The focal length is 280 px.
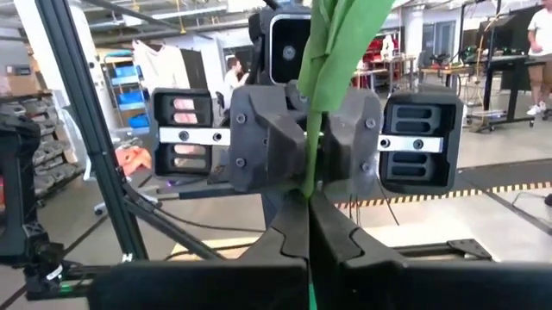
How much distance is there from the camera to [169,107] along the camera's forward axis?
0.164m

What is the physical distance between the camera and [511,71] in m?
3.758

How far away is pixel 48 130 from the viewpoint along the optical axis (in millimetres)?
3465

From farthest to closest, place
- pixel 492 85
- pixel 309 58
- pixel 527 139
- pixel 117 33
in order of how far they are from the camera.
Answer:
pixel 117 33
pixel 492 85
pixel 527 139
pixel 309 58

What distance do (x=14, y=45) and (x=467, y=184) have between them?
5.813 metres

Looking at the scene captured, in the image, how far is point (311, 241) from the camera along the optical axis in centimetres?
8.7

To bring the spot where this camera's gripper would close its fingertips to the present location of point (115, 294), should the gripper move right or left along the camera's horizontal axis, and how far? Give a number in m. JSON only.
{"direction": "left", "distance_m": 0.032}

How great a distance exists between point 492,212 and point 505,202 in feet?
0.715

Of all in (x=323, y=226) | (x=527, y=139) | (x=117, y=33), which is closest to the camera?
(x=323, y=226)

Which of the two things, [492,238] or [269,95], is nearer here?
[269,95]

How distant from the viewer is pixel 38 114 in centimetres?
331.2

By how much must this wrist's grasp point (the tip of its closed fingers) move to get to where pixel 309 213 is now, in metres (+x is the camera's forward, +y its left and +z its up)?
(-0.022, 0.001, 0.001)

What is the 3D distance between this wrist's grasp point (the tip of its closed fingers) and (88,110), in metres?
0.521

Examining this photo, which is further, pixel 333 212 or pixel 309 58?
pixel 309 58

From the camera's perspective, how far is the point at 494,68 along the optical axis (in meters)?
3.800

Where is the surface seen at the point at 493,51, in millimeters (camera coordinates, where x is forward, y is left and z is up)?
(3760, -2930, 1442)

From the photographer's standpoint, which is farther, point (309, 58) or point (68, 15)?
point (68, 15)

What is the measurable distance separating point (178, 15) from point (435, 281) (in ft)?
18.538

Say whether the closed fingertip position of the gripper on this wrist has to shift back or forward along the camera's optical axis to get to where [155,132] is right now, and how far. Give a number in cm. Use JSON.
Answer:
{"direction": "forward", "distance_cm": 5.4}

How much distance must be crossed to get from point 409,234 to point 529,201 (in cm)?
245.4

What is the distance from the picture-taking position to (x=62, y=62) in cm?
46.1

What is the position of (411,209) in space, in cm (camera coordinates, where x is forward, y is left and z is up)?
(245.3, -117.3, -47.0)

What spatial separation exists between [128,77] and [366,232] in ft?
17.655

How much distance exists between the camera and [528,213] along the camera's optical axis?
2.219m

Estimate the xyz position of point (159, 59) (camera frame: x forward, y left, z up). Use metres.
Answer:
(3.655, 1.573, 1.279)

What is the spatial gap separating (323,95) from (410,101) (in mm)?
85

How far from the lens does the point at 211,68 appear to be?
497.1 cm
